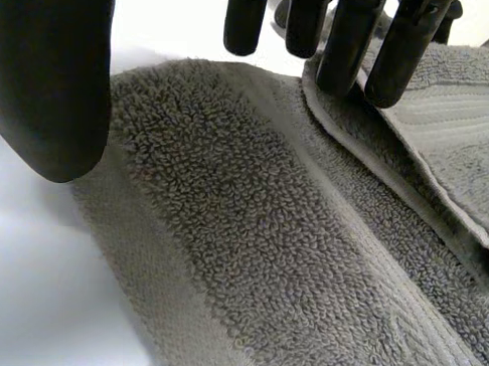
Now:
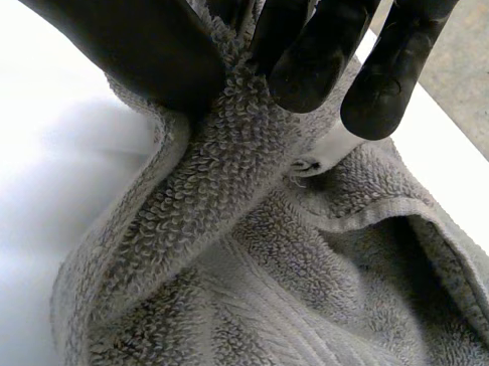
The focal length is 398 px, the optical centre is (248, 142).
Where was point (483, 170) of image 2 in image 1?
out of view
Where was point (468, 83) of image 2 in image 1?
out of view
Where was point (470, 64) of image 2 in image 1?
out of view
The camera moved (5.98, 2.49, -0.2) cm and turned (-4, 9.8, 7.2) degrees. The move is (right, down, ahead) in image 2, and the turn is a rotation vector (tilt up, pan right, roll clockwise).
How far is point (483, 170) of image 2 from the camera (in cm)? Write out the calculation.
Same point in image 1: out of view, so can't triangulate
Estimated depth ≈ 61.3 cm
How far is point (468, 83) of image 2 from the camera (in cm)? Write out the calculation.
Same point in image 1: out of view, so can't triangulate
Estimated depth ≈ 71.1 cm
